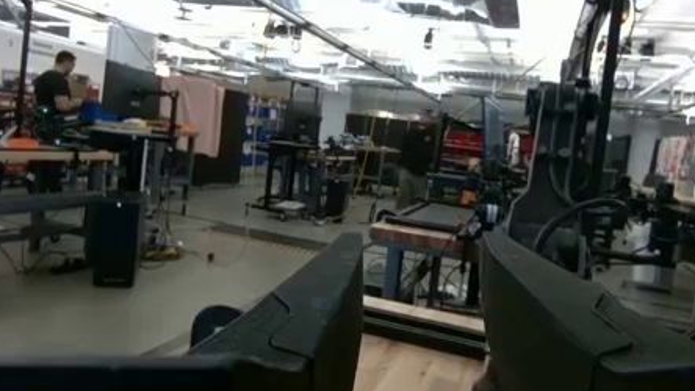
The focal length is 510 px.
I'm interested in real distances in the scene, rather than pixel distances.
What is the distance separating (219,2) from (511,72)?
334.2cm

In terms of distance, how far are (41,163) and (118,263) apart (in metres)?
0.883

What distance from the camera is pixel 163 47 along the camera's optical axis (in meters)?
5.737

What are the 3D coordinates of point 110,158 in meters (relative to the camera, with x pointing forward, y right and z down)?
(3.758, -1.707, -0.270)

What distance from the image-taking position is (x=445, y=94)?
226.92 inches

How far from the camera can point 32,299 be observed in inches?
125.24

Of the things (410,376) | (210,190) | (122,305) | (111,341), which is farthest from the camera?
(210,190)

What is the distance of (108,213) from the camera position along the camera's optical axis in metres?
3.546

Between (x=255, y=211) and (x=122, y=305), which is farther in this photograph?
(x=255, y=211)

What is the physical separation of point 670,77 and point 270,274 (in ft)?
14.460

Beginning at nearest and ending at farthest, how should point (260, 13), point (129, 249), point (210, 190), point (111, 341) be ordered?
1. point (111, 341)
2. point (129, 249)
3. point (260, 13)
4. point (210, 190)

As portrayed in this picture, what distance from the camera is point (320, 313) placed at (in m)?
0.070

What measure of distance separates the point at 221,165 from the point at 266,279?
2.547 metres

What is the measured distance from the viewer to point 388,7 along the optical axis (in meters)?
5.399

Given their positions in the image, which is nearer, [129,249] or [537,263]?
[537,263]

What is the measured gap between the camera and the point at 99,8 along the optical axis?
17.847 feet

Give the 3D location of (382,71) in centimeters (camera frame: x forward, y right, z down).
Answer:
(573.2, 40.6, -142.5)

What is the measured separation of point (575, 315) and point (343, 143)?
5963 millimetres

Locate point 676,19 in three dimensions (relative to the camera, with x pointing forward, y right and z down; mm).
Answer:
(4783, 3315, -1770)

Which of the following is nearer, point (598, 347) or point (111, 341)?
point (598, 347)

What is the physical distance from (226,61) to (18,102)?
271.4 centimetres

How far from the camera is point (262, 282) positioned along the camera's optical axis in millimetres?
3927

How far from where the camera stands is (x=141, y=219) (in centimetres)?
361.3
